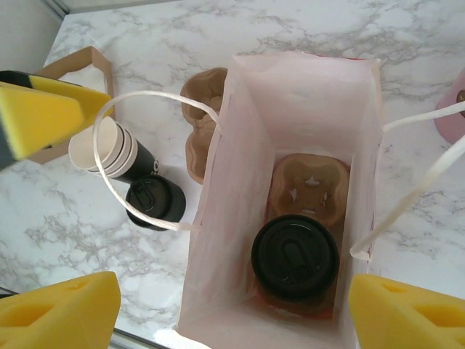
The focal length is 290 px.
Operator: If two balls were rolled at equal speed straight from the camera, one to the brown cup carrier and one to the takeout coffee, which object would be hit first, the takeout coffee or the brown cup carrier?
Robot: the takeout coffee
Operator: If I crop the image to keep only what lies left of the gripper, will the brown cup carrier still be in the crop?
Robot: no
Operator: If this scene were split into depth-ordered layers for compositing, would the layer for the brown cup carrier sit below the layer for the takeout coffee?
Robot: yes
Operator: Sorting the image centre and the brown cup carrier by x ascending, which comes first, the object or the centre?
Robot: the centre
